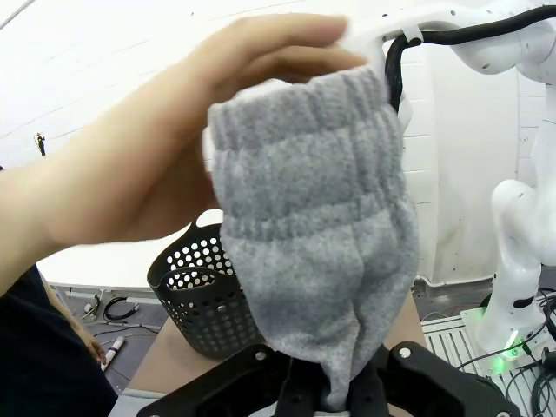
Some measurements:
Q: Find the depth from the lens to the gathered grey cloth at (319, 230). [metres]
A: The distance between the lens and the gathered grey cloth at (319, 230) is 0.075 m.
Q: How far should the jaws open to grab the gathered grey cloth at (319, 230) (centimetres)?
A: The gathered grey cloth at (319, 230) is roughly 5.0 cm across.
